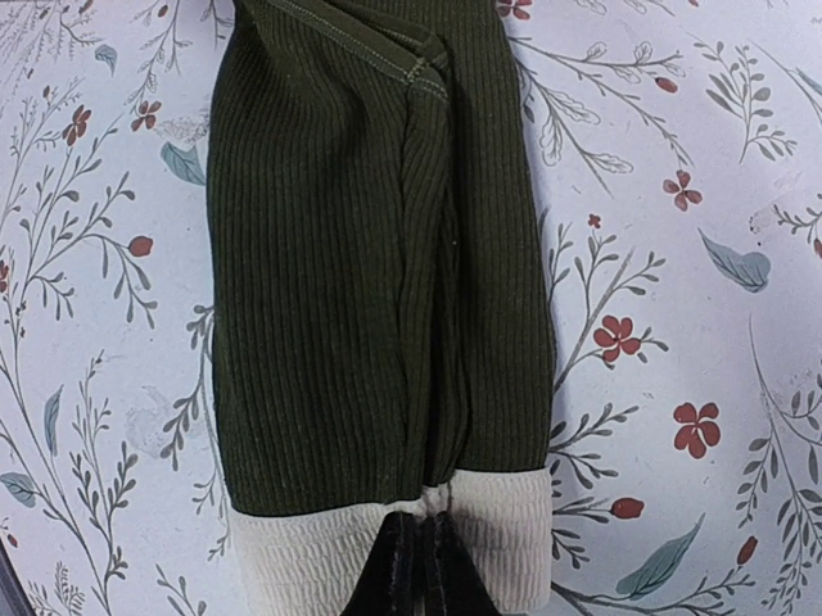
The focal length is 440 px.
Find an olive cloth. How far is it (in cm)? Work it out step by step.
Pixel: (383, 368)
Edge pixels: (216, 311), (545, 300)
Apparent size = √((545 − 216)² + (311 − 300)²) = 329 px
Actual size ≈ 8.1 cm
Depth = focal length × actual size ÷ apparent size = 440 × 8.1 ÷ 329 = 10.8 cm
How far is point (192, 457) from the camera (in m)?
0.12
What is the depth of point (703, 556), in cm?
9.4
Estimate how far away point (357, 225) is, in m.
0.10
